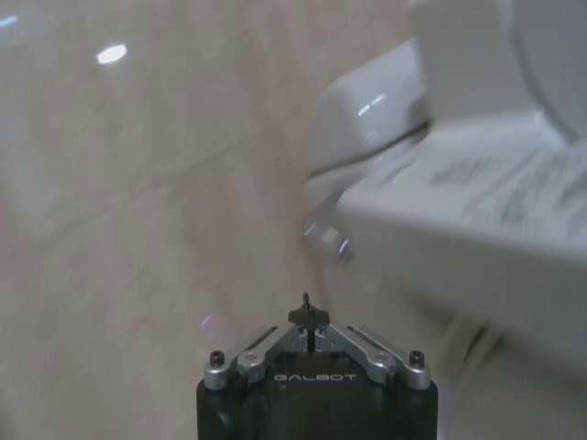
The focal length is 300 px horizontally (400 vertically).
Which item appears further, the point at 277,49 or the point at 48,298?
the point at 277,49

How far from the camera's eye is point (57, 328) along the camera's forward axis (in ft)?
1.031

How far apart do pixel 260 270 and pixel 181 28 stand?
0.825 feet

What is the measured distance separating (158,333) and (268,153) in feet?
0.712

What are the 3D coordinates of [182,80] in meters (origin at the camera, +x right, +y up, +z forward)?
(-0.140, 0.137, 0.371)

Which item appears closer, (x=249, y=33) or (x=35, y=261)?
(x=35, y=261)

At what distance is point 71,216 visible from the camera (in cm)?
32.2

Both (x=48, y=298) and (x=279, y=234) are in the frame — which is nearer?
(x=48, y=298)

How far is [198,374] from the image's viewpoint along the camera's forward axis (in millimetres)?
366

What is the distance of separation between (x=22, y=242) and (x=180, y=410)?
0.701 ft

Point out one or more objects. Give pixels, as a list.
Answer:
- panel (514,192)

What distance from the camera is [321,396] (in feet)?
0.391

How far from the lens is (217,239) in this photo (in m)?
0.379

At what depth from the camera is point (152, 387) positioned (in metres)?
0.346

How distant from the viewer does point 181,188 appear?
1.199 ft

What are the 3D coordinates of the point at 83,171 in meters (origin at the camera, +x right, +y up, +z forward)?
(-0.234, 0.046, 0.328)

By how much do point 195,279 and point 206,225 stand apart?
0.167ft

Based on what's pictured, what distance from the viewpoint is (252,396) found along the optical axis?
117 millimetres
